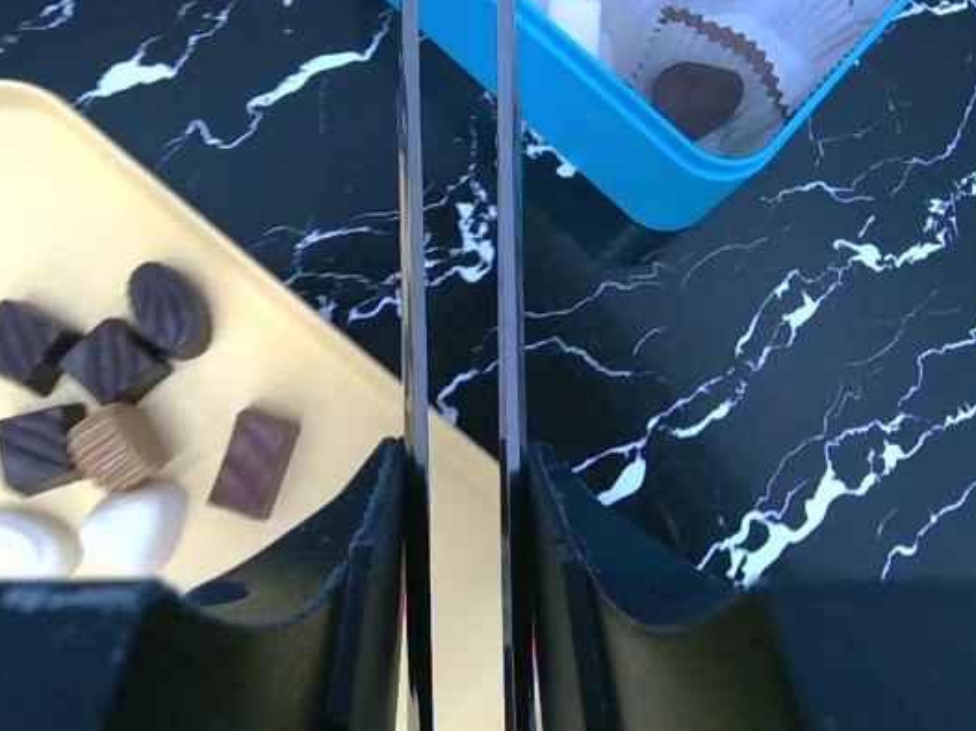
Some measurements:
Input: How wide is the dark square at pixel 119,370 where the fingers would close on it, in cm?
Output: 2.7 centimeters
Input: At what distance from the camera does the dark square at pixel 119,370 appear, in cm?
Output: 24.2 centimeters
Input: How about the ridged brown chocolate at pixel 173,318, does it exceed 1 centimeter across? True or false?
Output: True
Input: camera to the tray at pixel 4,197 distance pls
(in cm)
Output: 26.0 centimeters
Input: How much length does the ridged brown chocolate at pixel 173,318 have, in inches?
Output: 1.4 inches
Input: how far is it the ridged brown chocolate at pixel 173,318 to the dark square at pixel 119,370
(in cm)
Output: 2.4 centimeters
